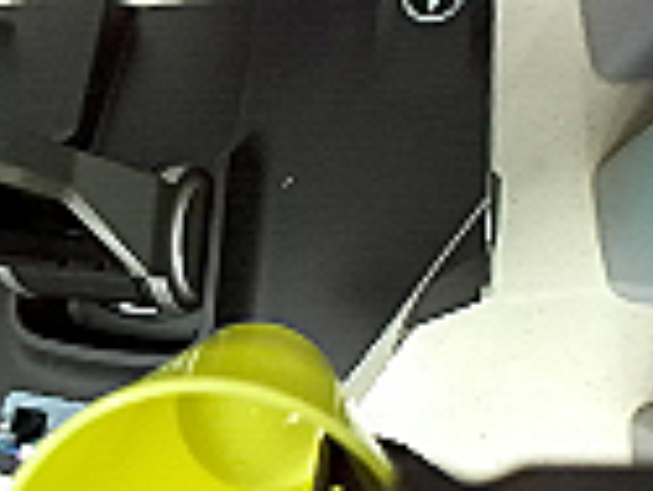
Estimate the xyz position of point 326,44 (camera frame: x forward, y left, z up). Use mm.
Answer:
(459, 1, 195)

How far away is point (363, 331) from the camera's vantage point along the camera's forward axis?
1.296ft

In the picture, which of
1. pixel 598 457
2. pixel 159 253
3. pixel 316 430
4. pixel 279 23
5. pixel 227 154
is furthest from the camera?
pixel 598 457

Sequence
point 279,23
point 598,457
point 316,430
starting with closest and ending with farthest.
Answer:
1. point 316,430
2. point 279,23
3. point 598,457

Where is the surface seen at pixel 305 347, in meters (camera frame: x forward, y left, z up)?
(0.151, 0.007, -0.033)

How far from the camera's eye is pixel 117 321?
47.1 cm

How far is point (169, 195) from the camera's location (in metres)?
0.35

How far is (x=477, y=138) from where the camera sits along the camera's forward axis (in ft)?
1.38

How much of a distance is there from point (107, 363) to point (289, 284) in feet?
0.59

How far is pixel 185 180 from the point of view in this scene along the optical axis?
1.203 ft

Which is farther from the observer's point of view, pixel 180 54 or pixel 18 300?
pixel 180 54

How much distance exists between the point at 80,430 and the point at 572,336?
681 millimetres

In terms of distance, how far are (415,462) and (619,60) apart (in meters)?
0.72

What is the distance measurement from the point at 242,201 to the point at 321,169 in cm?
7.7

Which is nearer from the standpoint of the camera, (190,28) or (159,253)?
(159,253)

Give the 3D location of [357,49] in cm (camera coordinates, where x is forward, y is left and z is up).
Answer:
(45.3, -2.9, 18.7)

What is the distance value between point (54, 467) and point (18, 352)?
413 mm

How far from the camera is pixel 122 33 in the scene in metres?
0.55

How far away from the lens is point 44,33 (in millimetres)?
534

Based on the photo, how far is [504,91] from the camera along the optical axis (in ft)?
2.33

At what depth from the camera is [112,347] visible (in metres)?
0.42

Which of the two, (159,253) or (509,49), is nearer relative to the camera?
(159,253)

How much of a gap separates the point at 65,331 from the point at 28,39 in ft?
1.17
